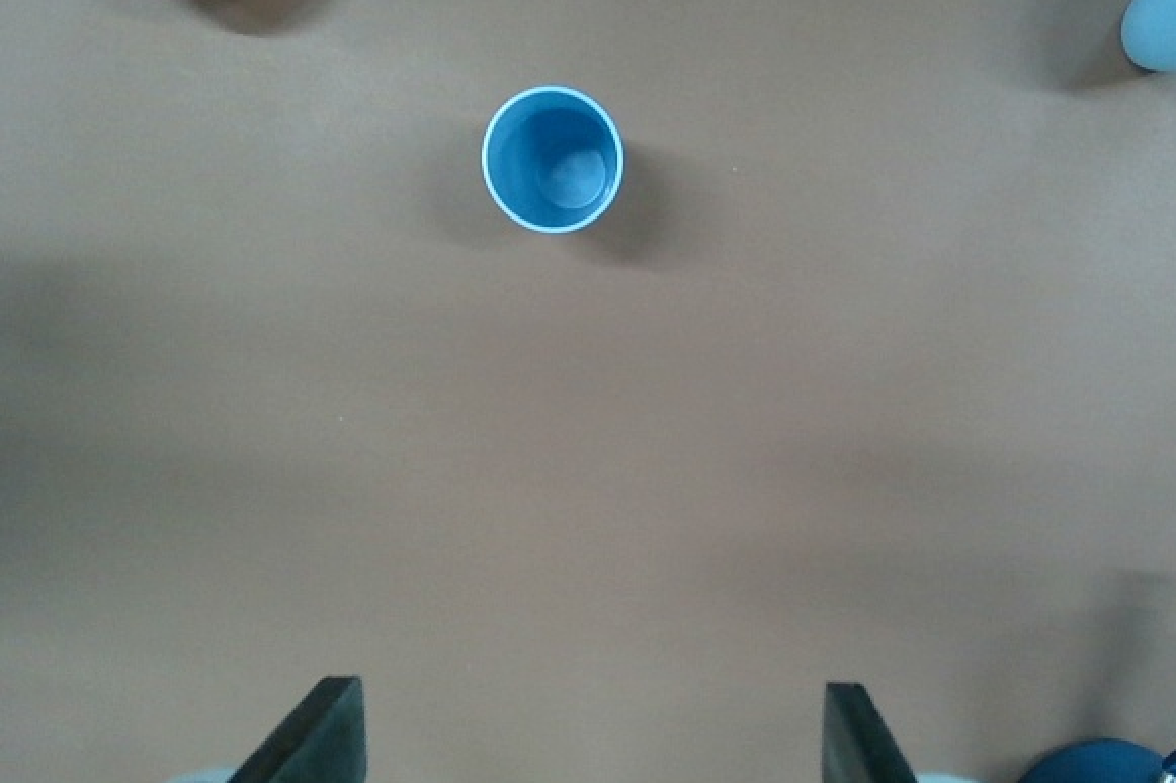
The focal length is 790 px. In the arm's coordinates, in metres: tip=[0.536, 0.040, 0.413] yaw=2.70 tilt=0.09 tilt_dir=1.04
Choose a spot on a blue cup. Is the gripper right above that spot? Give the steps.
Blue cup: pixel (551, 148)
Spot straight below the gripper: (636, 382)
Gap right in the image ≈ -0.054 m
Gap up in the image ≈ 0.164 m
Image right, in the arm's axes = (cos(yaw), sin(yaw)) = (cos(2.70), sin(2.70)) = (-0.904, 0.427)
Image up, in the arm's axes = (-sin(yaw), cos(yaw)) = (-0.427, -0.904)
Move = gap right × image right + gap up × image up = -0.054 × (-0.904, 0.427) + 0.164 × (-0.427, -0.904) = (-0.021, -0.171) m
Target = tip + move = (0.536, 0.040) + (-0.021, -0.171) = (0.515, -0.131) m
Distance to move = √((-0.021)² + (-0.171)²) = 0.172 m
Lined up (within 0.02 m)? 0.172 ≥ 0.02, so no
